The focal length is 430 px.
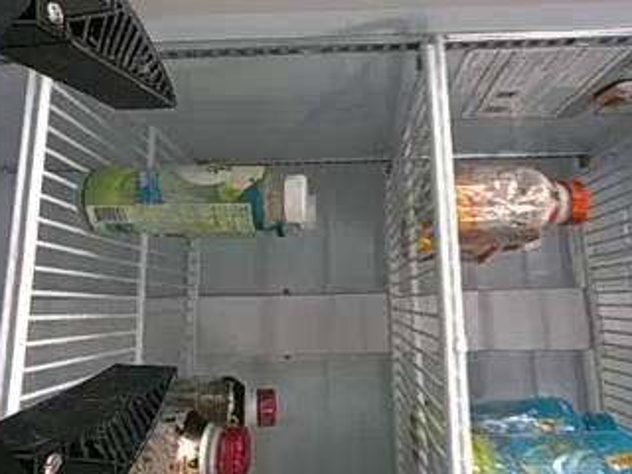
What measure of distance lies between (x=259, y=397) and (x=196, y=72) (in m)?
0.318

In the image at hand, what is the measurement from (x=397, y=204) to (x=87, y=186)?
0.367 metres

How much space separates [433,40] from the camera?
29.9cm

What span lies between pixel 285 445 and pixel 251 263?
25.9 cm

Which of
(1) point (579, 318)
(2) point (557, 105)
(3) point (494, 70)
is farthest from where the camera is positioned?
(1) point (579, 318)

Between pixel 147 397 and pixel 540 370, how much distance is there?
59.5 cm

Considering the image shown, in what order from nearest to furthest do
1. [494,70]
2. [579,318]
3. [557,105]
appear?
[494,70] < [557,105] < [579,318]

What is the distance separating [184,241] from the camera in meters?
0.627

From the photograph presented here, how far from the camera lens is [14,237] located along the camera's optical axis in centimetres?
28.7

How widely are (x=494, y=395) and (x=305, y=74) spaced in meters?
0.501

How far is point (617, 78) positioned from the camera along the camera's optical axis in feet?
1.276

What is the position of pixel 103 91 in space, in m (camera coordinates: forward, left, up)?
(0.154, 0.075, 0.052)

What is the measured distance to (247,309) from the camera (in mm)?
615

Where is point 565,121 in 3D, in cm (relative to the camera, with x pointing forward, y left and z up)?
(48.4, -29.1, 13.5)

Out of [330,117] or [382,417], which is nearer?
[330,117]

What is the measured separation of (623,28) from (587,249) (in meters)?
0.349

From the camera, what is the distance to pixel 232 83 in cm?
40.6

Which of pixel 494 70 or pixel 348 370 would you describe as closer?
pixel 494 70

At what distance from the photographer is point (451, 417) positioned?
0.259 metres

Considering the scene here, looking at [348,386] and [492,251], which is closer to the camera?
[492,251]

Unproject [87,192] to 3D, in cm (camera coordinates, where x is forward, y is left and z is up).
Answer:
(34.2, 17.8, 3.5)

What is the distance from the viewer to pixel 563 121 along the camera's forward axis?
48.4 centimetres

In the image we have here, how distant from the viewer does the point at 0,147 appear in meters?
0.555
